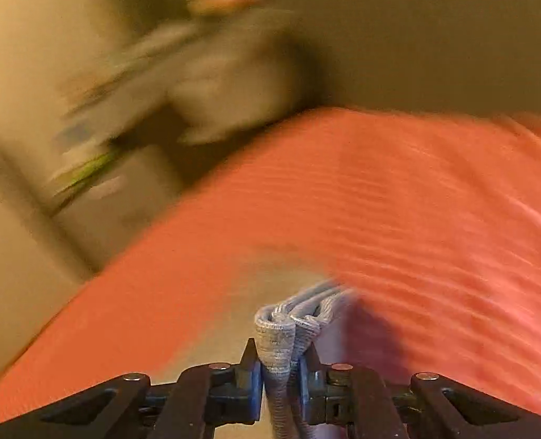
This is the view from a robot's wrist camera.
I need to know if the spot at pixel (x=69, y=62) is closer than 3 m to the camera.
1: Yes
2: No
1
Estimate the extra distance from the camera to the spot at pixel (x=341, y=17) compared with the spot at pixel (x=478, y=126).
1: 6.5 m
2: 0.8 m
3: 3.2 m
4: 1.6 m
2
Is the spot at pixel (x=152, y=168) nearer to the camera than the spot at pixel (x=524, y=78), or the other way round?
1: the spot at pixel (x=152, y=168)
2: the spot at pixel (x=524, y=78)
2
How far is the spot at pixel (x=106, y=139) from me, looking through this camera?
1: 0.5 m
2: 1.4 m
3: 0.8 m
2
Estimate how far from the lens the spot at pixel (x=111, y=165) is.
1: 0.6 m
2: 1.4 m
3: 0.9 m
2
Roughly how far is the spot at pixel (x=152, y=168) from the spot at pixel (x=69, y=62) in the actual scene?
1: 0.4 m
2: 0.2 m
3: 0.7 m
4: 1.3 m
3
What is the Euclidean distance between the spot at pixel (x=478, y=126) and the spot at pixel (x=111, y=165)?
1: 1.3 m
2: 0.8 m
1
